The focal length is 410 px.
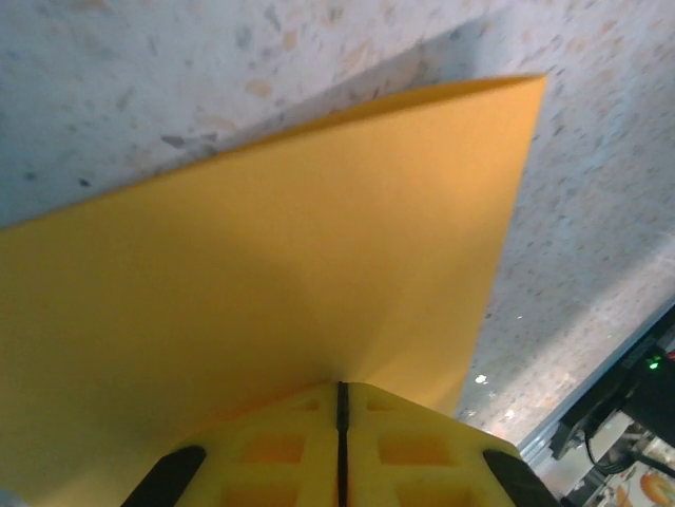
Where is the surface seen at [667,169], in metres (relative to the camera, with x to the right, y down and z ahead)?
(0.135, -0.034, 0.166)

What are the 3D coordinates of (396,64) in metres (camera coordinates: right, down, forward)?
(0.009, -0.029, 0.063)

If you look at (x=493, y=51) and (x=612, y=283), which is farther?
(x=612, y=283)

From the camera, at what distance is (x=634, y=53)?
0.104 metres

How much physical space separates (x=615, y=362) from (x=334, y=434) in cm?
36.4

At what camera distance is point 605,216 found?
15.1 cm

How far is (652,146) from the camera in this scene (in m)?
0.144

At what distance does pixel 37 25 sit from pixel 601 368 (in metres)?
0.375

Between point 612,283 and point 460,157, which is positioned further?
point 612,283

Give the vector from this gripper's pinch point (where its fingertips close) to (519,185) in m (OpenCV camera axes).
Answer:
(0.044, -0.051, 0.010)

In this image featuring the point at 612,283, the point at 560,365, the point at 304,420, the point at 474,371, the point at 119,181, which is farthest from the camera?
the point at 560,365

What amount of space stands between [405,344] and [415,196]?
0.040 metres

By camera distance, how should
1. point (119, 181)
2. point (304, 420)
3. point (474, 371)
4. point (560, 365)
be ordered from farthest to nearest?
point (560, 365), point (474, 371), point (304, 420), point (119, 181)

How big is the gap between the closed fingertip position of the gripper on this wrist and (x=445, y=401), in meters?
0.057

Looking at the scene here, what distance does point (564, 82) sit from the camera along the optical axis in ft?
0.303

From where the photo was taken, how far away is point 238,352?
0.069 m

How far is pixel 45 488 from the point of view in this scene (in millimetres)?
62

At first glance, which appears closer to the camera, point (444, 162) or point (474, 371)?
point (444, 162)

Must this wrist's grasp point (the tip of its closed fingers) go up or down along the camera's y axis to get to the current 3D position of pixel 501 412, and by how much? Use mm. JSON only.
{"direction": "down", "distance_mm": 44}

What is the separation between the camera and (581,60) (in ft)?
0.302

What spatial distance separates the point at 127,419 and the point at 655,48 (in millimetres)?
151

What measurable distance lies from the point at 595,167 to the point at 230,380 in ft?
0.397

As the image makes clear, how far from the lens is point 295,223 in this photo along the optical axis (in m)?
0.061

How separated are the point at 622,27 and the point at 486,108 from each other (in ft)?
0.183

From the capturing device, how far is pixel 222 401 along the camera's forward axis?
73 millimetres

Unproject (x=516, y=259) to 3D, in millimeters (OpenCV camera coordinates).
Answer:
(54, 2, 123)

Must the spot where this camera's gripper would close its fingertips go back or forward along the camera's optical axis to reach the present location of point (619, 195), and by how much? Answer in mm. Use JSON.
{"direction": "forward", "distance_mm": 56}
